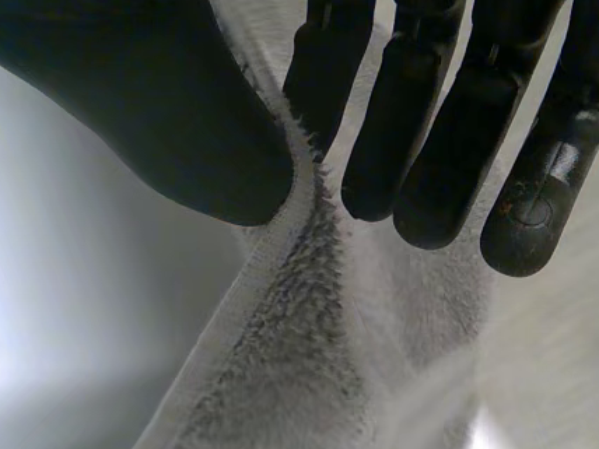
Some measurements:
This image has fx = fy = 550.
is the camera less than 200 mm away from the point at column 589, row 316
No.
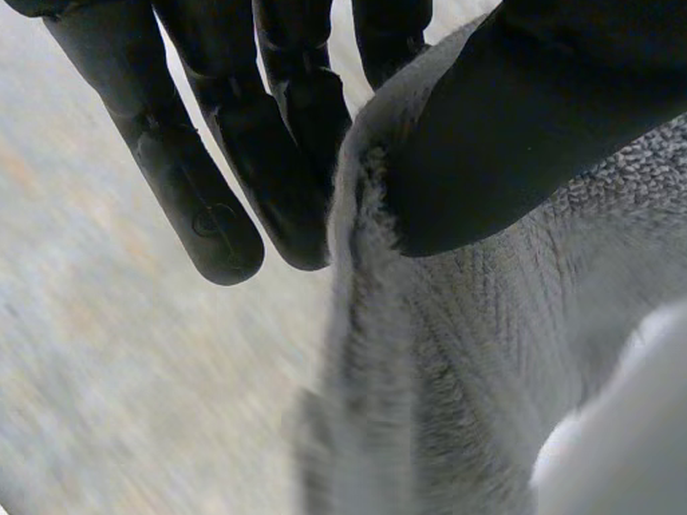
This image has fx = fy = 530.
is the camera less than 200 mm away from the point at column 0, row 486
No.
